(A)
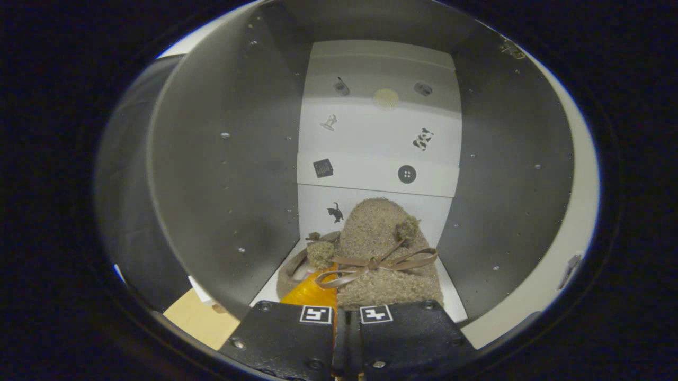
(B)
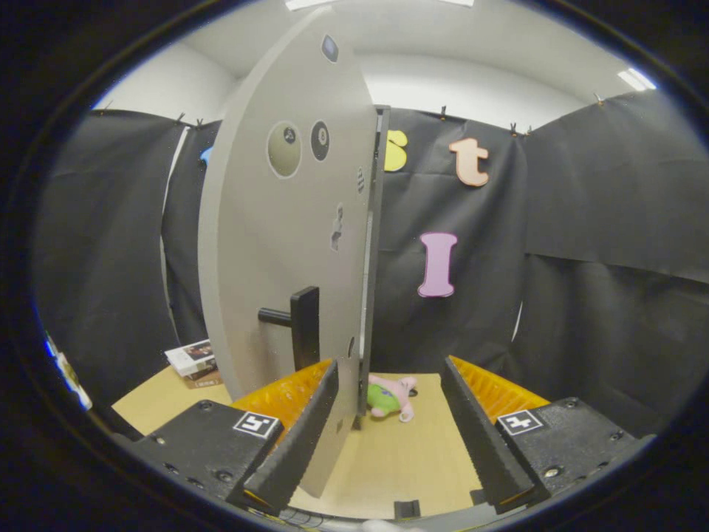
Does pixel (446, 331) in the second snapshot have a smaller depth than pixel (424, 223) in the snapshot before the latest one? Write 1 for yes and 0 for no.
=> 0
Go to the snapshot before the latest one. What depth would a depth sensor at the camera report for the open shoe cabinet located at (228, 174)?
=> approximately 160mm
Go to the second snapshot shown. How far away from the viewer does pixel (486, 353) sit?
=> approximately 1055mm
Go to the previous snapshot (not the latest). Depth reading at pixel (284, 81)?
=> approximately 223mm
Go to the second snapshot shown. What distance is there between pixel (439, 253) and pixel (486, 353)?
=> approximately 673mm
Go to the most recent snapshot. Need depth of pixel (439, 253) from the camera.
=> approximately 1026mm
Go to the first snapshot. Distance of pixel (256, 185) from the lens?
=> approximately 216mm
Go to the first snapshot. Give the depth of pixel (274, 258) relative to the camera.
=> approximately 274mm
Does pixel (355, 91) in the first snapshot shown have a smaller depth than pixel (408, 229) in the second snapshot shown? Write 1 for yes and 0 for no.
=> 1
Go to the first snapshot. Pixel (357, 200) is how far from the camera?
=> approximately 357mm
